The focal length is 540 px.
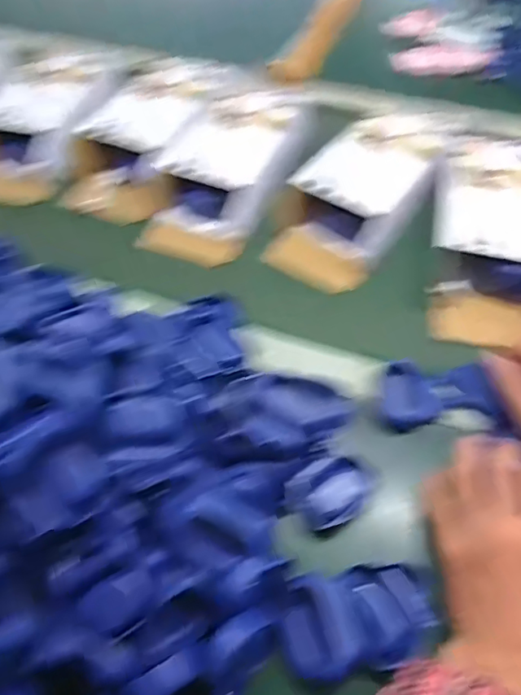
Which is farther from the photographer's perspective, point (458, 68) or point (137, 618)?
point (458, 68)

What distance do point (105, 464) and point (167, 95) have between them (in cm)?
47.6

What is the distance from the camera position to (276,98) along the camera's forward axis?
25.24 inches

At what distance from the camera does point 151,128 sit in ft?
1.967

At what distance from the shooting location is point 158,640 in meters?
0.322

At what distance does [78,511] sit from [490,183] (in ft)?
1.589

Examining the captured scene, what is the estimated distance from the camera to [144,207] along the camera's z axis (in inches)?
23.46

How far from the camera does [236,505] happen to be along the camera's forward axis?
34.8 centimetres

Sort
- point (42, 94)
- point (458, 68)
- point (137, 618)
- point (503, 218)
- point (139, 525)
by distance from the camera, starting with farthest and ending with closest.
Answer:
point (458, 68) → point (42, 94) → point (503, 218) → point (139, 525) → point (137, 618)

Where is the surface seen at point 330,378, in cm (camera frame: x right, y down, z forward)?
(5.9, 2.6, 45.0)

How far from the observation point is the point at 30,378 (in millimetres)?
341

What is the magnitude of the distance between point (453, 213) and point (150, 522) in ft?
1.301

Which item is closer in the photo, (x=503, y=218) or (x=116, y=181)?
(x=503, y=218)

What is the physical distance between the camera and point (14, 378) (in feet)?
1.117

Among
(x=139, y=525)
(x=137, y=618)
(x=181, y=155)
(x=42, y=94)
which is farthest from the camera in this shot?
(x=42, y=94)

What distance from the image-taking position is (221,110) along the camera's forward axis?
0.630m

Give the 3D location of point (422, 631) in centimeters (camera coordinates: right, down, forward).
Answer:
(10.4, 18.3, 34.6)

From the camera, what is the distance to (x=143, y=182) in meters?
0.581

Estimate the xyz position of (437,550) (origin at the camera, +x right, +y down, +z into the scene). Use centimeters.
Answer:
(12.1, 13.8, 36.5)

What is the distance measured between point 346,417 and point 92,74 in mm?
551

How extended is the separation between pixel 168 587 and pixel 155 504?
0.052 m

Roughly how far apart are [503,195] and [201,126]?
33.5cm

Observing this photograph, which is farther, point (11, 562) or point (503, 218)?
point (503, 218)
